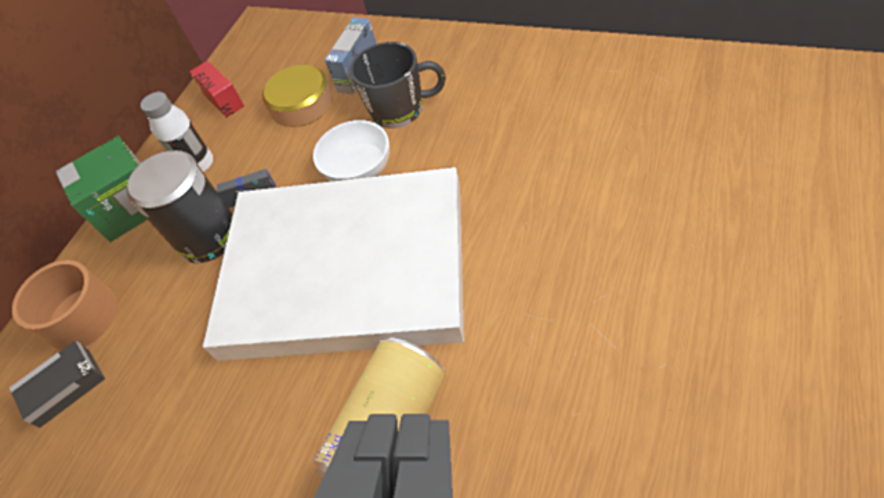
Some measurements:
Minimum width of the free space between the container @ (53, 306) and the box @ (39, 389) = 0.8 centimetres
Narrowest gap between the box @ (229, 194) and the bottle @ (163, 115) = 6.8 centimetres
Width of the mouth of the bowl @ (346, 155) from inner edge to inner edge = 8.4 centimetres
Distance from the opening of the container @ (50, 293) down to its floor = 4.9 centimetres
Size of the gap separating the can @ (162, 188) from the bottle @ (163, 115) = 7.2 centimetres
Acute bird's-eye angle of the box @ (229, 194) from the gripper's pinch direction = 15 deg
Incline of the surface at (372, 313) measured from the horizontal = 0 deg
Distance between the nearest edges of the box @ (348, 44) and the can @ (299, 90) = 0.6 centimetres
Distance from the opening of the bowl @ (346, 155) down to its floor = 2.6 centimetres
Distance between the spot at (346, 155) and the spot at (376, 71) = 11.7 centimetres
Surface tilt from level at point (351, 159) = 0 deg
